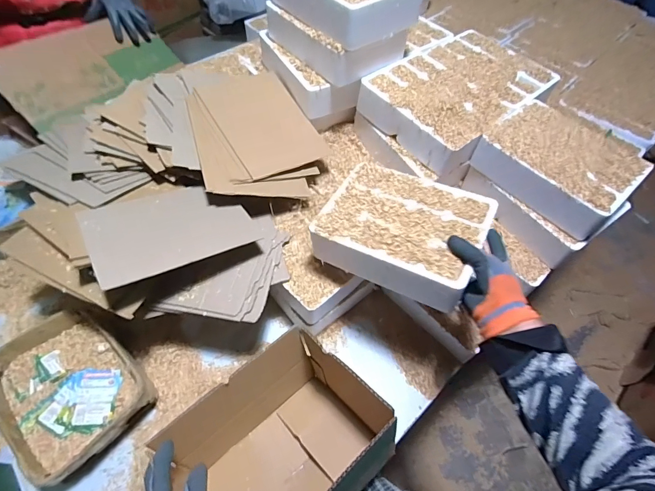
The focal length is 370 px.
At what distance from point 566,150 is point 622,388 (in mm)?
1323

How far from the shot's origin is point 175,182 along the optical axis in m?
0.672

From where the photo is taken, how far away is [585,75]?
104.7cm

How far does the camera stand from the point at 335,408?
2.093 feet

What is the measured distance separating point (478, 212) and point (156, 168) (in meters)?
0.540

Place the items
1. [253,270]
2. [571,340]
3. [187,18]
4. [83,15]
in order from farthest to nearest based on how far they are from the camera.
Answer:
[187,18], [571,340], [83,15], [253,270]

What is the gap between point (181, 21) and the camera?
2.074 m

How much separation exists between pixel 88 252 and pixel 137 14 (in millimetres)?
816

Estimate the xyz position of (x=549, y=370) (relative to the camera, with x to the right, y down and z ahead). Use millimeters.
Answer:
(245, 138, 404)

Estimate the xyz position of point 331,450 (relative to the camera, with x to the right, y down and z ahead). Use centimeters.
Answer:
(0.6, 33.1, 59.6)

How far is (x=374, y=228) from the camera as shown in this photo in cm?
55.6

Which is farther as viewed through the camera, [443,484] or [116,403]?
[443,484]

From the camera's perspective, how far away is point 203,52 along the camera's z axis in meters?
2.104

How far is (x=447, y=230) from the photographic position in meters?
0.544

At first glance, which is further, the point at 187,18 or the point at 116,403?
the point at 187,18

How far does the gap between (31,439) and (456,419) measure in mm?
1293

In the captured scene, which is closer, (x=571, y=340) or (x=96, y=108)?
(x=96, y=108)

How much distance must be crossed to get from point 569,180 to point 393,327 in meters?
0.410

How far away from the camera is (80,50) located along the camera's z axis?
36.71 inches

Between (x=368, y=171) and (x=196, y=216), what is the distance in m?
0.304

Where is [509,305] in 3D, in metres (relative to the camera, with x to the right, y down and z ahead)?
(0.222, 0.074, 0.447)

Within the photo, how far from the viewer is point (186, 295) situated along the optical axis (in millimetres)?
595

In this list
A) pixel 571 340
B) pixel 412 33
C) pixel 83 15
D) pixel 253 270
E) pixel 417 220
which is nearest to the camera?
pixel 417 220
